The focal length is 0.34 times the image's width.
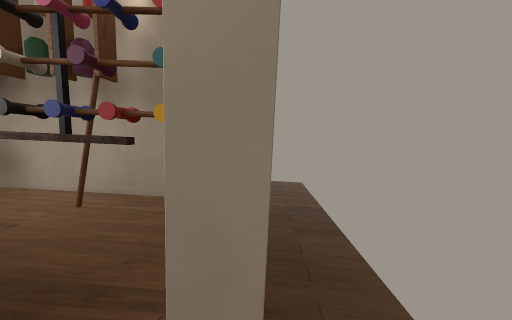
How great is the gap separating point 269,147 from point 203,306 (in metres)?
0.29

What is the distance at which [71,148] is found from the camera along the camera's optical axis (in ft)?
8.23

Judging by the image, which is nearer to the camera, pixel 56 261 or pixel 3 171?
pixel 56 261

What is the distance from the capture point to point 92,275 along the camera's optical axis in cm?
109.9

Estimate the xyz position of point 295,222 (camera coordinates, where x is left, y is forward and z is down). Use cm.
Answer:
(-40.2, 192.0, 63.6)

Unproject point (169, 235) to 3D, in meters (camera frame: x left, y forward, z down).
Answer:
(0.143, 0.311, 0.125)

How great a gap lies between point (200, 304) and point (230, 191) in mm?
207

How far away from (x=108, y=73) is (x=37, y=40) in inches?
66.68

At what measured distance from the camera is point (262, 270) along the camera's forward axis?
311 mm

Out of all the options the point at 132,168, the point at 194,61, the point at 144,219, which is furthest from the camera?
the point at 132,168

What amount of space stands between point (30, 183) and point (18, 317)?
2725mm

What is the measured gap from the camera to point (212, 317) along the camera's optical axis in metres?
0.33

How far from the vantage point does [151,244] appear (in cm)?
143.0

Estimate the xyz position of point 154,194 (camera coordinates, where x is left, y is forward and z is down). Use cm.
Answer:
(135.9, 252.7, 46.2)

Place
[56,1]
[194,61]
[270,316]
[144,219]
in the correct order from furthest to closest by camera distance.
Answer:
[144,219], [56,1], [270,316], [194,61]

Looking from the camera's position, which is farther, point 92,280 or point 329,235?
point 329,235

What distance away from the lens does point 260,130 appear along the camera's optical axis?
0.28 meters

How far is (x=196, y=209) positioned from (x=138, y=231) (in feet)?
5.49

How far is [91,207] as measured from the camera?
206.4 cm

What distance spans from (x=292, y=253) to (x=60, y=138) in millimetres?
1962

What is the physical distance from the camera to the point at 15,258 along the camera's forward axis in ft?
3.97

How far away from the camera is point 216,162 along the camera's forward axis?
0.29 metres

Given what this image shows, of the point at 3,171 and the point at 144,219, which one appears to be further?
the point at 3,171
